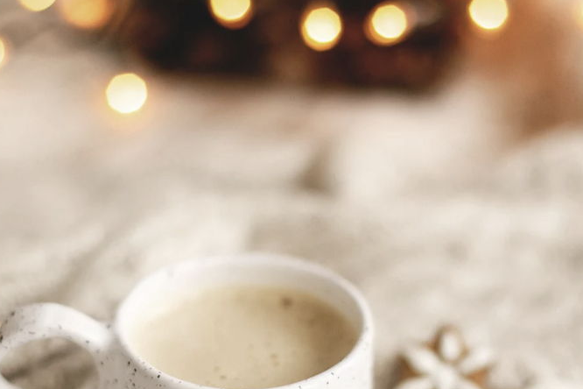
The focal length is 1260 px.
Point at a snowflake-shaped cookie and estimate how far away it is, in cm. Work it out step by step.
Location: (445, 377)
Opposite edges: (403, 375), (486, 378)
Span in pixels = sqrt((486 - 403)**2 + (378 - 375)**2) = 83 px
Real span ~ 3.0 cm
Depth = focal length * real span / span in pixels = 1260 * 3.0 / 83 = 45.5 cm
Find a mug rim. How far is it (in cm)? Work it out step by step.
Location: (247, 260)
Opposite edges: (112, 327), (369, 313)
Span in pixels = sqrt((369 - 112)**2 + (327 - 313)**2) = 257 px
Real span ~ 8.4 cm
Depth = focal length * real span / span in pixels = 1260 * 8.4 / 257 = 41.2 cm
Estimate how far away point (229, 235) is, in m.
0.537
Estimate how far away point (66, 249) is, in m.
0.495
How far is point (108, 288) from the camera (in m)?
0.473
